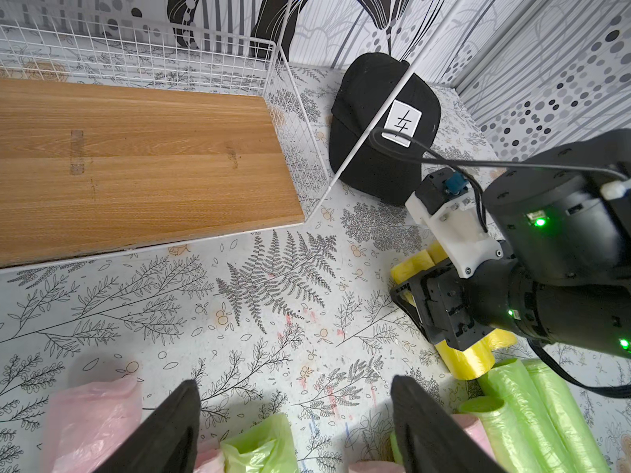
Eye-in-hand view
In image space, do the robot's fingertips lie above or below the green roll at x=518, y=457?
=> Above.
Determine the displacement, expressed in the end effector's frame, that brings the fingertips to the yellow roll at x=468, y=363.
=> 7.4 inches right, 6.1 inches down, 5.4 inches forward.
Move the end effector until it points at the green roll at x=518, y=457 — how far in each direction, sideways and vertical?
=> 8.5 inches right, 7.9 inches down.
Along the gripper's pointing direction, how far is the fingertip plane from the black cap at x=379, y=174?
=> Around 12.6 inches.
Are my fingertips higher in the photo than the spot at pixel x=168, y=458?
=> Yes.
